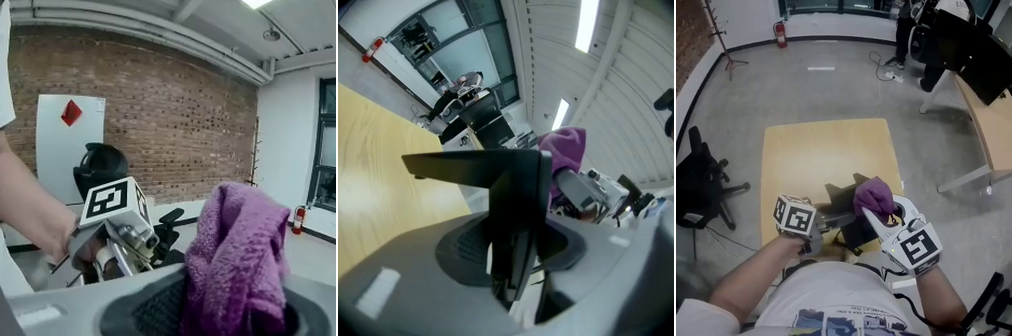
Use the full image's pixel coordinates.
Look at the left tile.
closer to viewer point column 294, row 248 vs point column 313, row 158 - point column 294, row 248
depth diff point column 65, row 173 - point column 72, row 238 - 1.02 m
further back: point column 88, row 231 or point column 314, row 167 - point column 314, row 167
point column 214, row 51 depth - 1.83 m
